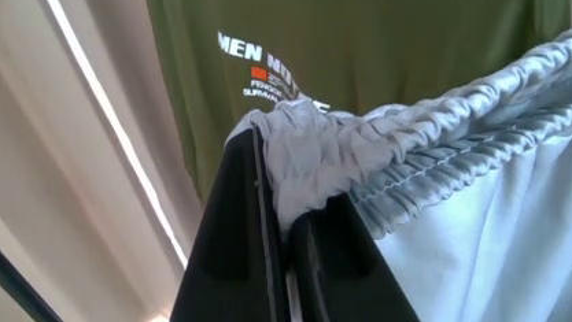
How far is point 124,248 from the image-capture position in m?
0.763

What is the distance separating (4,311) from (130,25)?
0.602m

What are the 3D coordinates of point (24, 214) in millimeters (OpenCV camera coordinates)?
(-394, 80, 628)

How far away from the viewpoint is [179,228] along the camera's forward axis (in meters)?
0.774

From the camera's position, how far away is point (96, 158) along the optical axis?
61.4cm

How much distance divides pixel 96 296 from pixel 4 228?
0.245m

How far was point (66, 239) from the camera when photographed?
689mm

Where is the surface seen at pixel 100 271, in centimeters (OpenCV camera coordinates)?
(-33.1, 19.8, 76.3)

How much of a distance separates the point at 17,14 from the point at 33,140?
0.575 ft

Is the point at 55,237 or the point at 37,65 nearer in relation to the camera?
the point at 37,65

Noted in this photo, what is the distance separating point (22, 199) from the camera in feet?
2.011

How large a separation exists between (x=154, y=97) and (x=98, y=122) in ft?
0.273

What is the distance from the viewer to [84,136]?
58.2cm

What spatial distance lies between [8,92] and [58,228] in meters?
0.248

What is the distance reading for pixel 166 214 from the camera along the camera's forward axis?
2.421 ft

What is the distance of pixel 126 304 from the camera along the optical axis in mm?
858

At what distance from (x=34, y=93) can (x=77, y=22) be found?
10.9 centimetres

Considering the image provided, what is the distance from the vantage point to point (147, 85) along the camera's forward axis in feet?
1.922

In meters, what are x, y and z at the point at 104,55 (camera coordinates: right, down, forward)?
(-0.225, -0.131, 0.531)
